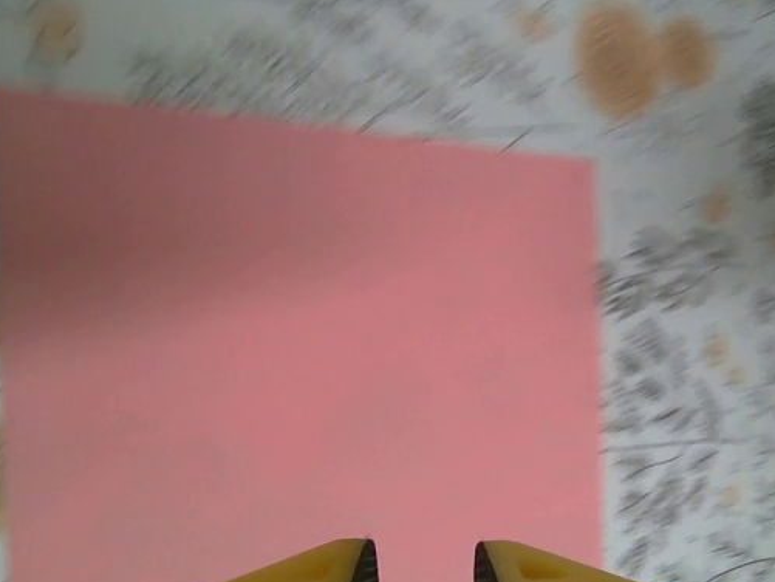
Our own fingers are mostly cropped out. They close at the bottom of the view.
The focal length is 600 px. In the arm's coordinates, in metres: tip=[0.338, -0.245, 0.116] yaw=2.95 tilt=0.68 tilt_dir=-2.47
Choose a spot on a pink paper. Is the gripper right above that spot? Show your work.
Pink paper: pixel (288, 338)
Where the gripper would land: (273, 476)
Offset right in the picture ≈ 0.004 m
Offset up in the picture ≈ 0.042 m
Picture right, in the arm's axes = (cos(yaw), sin(yaw)) = (cos(2.95), sin(2.95)) = (-0.982, 0.190)
Picture up, in the arm's axes = (-sin(yaw), cos(yaw)) = (-0.190, -0.982)
Move = offset right · picture right + offset up · picture up = 0.004 · (-0.982, 0.190) + 0.042 · (-0.190, -0.982) = (-0.012, -0.040) m
Goal = tip + move = (0.338, -0.245) + (-0.012, -0.040) = (0.326, -0.285) m
Distance to move = √((-0.012)² + (-0.040)²) = 0.042 m
Lined up (within 0.02 m)? 0.042 ≥ 0.02, so no
